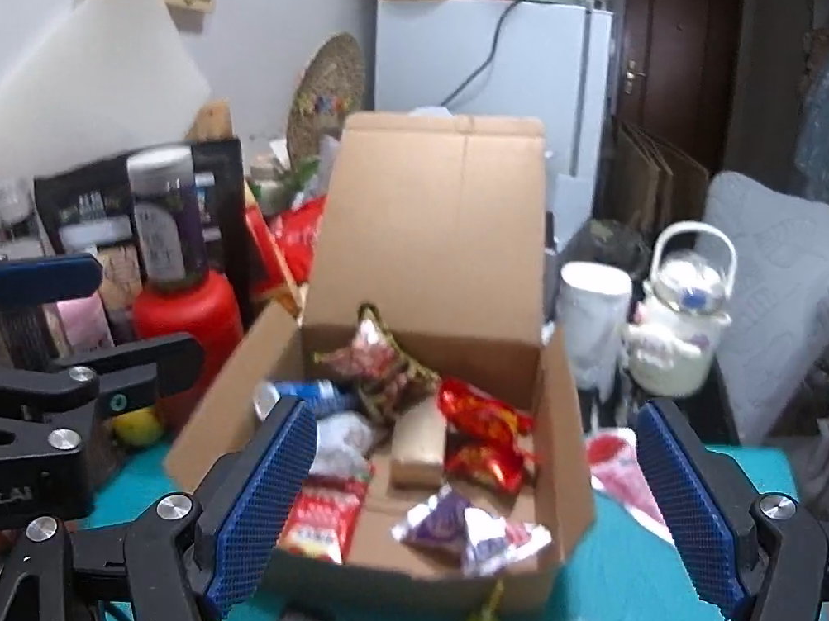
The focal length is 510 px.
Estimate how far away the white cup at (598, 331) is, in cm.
54.9
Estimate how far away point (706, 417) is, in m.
0.521
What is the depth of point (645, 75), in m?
3.560
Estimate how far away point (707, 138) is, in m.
3.586
